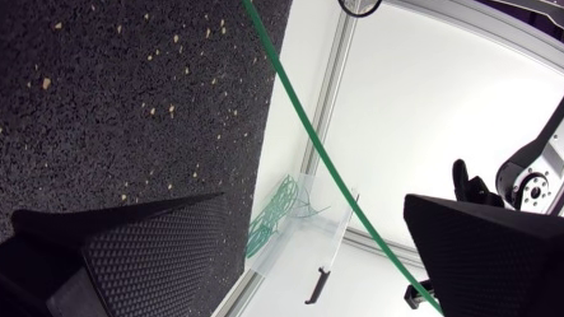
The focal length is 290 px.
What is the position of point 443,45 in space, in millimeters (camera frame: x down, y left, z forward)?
(-276, -397, 595)

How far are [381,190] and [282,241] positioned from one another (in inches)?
16.77

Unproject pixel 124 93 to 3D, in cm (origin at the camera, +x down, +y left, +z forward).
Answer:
(-3.9, 10.6, 16.9)

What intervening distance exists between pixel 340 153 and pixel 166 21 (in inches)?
27.74

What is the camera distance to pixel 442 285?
7.0 centimetres

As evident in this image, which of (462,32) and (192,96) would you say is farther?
(462,32)

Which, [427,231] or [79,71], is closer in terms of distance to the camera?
[427,231]

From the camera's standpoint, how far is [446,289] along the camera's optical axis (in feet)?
0.222

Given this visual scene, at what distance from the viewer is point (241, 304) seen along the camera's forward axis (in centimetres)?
61.4

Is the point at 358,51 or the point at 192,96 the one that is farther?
the point at 358,51

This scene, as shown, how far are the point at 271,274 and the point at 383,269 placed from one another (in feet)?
1.448

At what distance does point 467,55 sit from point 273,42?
539mm

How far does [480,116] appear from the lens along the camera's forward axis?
0.624 meters

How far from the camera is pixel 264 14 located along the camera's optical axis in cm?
29.3

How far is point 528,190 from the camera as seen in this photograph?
21.7 centimetres

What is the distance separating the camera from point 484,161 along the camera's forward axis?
66.4 centimetres

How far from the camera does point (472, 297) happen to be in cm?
5.5
